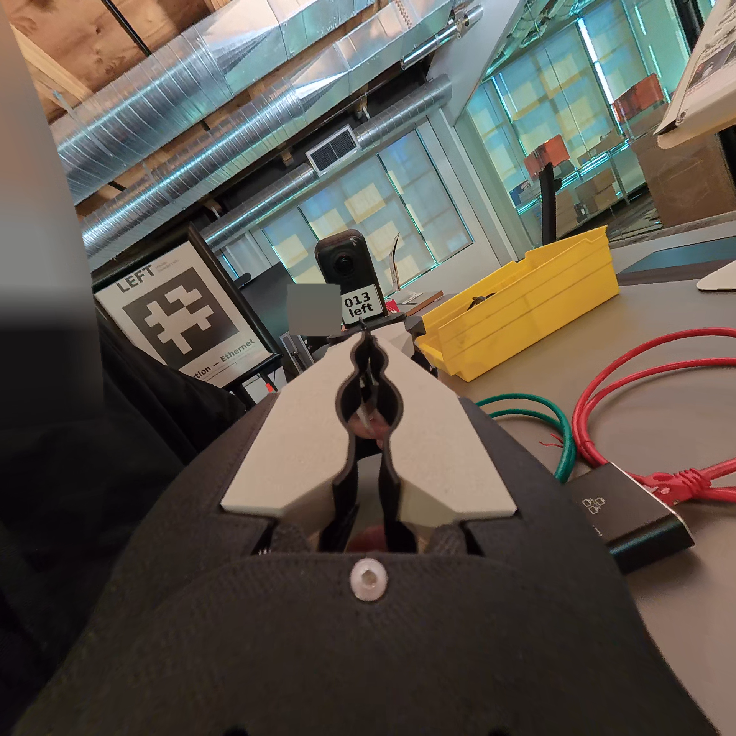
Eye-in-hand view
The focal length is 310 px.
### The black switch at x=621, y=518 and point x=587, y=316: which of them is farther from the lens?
Point x=587, y=316

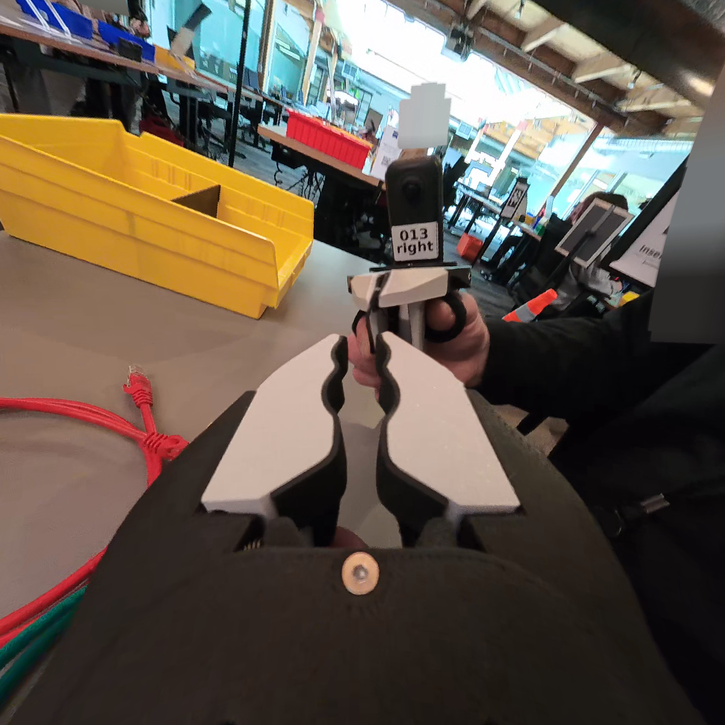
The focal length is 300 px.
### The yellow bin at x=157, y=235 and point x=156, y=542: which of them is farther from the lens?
The yellow bin at x=157, y=235

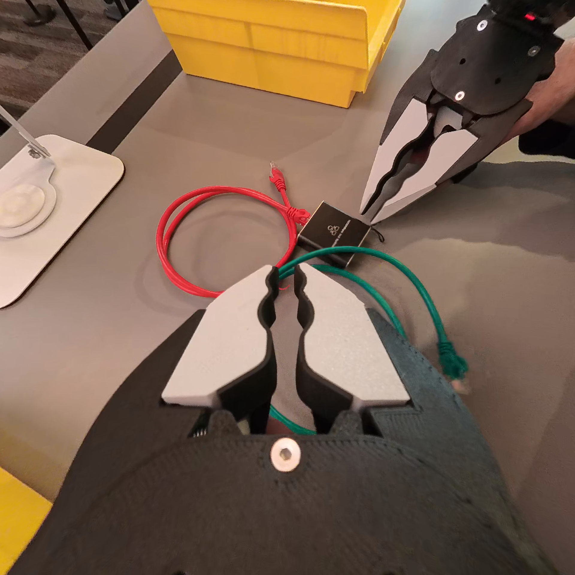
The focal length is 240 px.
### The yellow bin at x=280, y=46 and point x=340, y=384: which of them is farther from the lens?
The yellow bin at x=280, y=46

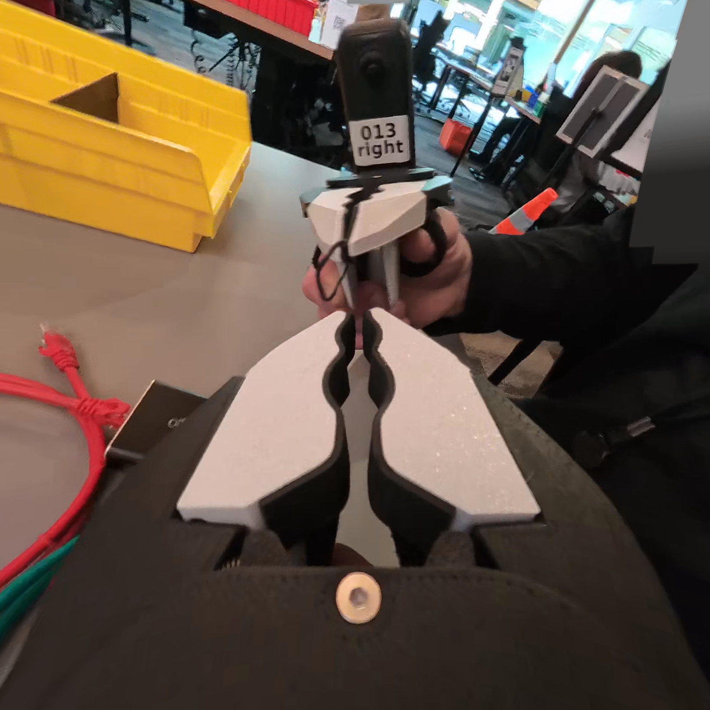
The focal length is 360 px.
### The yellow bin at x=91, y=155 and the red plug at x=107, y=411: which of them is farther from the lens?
The yellow bin

